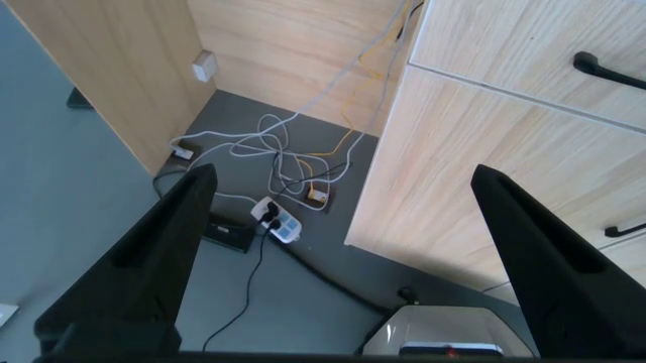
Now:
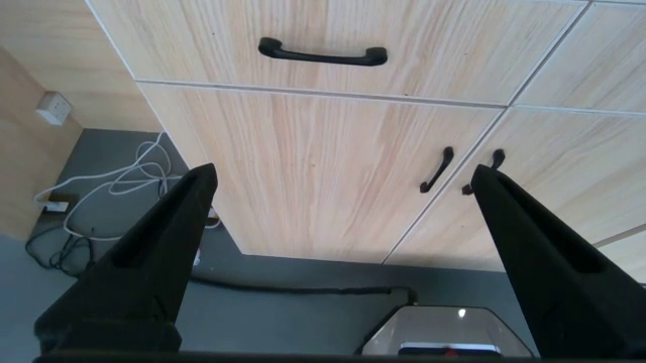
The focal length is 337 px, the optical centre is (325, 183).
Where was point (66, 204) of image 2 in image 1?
[191, 153]
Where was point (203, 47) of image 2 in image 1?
[511, 48]
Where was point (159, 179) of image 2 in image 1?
[276, 152]
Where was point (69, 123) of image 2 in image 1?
[210, 81]
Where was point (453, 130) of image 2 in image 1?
out of view
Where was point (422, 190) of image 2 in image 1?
[608, 233]
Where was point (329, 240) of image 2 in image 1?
[446, 254]
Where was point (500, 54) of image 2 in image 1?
out of view
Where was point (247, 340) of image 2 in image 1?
[331, 326]
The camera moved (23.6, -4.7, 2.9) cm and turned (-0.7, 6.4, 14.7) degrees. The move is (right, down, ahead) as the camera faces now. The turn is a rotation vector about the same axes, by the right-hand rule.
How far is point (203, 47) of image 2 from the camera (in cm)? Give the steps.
Same point in image 1: (511, 48)
Lens distortion: small
With the camera's turn undone = (511, 48) rotated by (0.7, -6.4, -14.7) degrees = (428, 13)
Parallax in x = 428 − 203 = 225 px
Pixels from centre = 428 − 325 = 103 px
Depth = (focal length × move right − pixels from centre × move ahead) / parallax = (337 × 23.6 − 103 × 2.9) / 225 = (7953.2 − 298.7) / 225 = 7654.5 / 225 = 34.0 cm
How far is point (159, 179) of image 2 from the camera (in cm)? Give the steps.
Same point in image 1: (276, 152)
Lens distortion: small
With the camera's turn undone = (276, 152) rotated by (0.7, -6.4, -14.7) degrees = (230, 166)
Parallax in x = 230 − 159 = 71 px
Pixels from centre = 230 − 325 = -95 px
Depth = (focal length × move right − pixels from centre × move ahead) / parallax = (337 × 23.6 − (-95) × 2.9) / 71 = (7953.2 − (-275.5)) / 71 = 8228.7 / 71 = 115.9 cm
